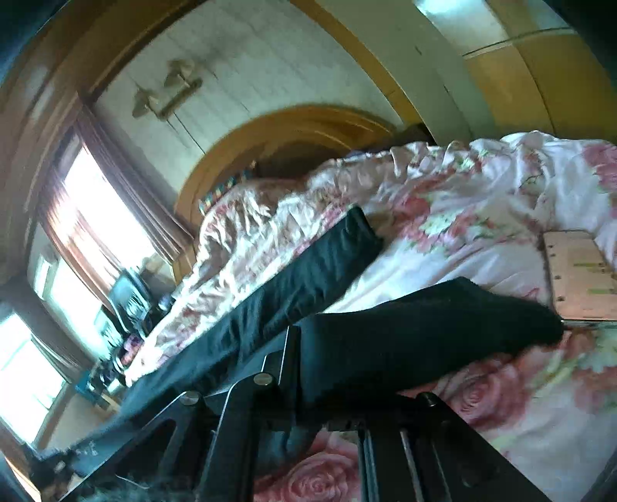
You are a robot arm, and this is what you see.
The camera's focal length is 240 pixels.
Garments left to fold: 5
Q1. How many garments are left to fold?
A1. There are 5 garments left to fold.

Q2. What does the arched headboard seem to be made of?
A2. Wood

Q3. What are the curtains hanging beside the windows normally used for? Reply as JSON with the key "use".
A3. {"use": "blocking light and giving privacy"}

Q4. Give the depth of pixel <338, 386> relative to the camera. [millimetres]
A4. 83mm

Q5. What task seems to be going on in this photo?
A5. Handling or folding a dark garment

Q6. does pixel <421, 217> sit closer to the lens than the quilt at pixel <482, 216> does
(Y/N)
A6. N

